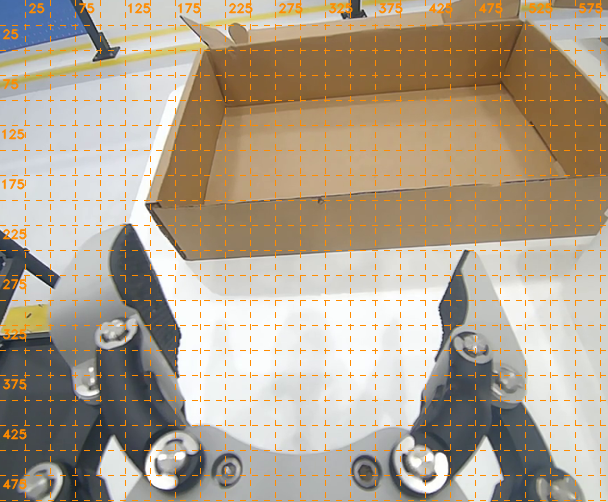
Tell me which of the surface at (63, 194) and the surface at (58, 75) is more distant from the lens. the surface at (58, 75)
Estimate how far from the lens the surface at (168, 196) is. 219 millimeters
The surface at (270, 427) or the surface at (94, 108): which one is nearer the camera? the surface at (270, 427)
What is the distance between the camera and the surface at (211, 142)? 312 millimeters
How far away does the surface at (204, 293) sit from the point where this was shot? 244 millimeters
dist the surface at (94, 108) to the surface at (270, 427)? 1733 millimeters
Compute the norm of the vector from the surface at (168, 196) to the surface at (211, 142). 115 millimeters
